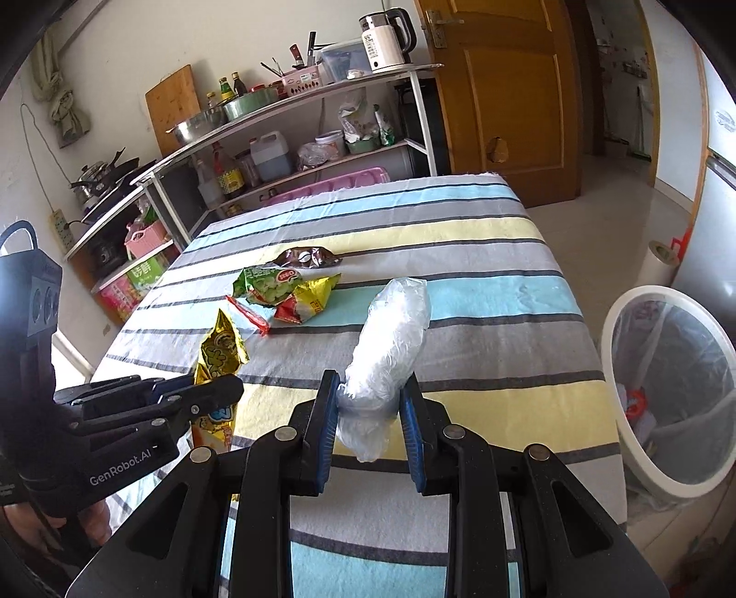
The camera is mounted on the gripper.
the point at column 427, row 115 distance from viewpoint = 970 mm
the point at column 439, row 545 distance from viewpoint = 100 mm
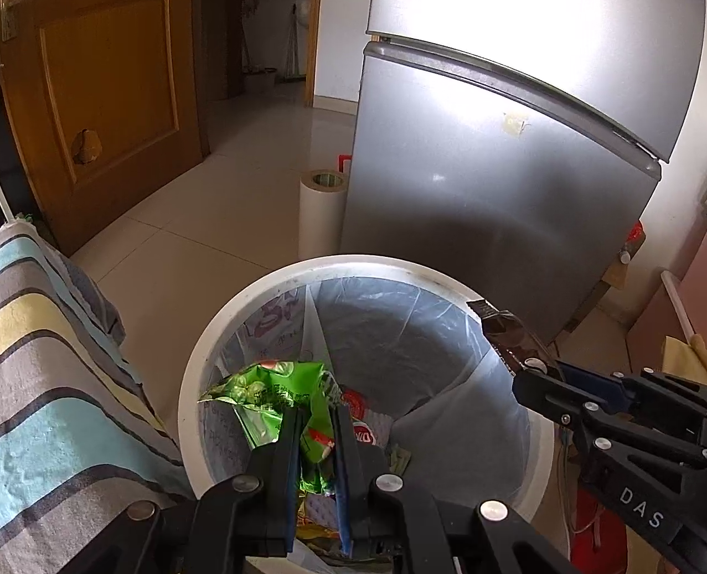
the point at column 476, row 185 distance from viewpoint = 484 mm
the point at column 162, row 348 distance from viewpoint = 707 mm
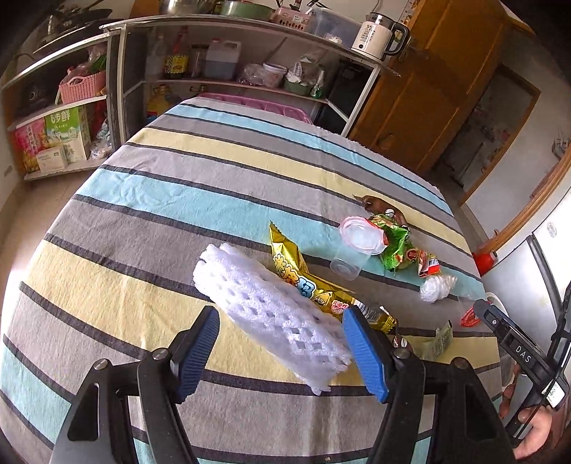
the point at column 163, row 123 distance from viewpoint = 264 mm
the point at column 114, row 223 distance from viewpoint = 146 mm
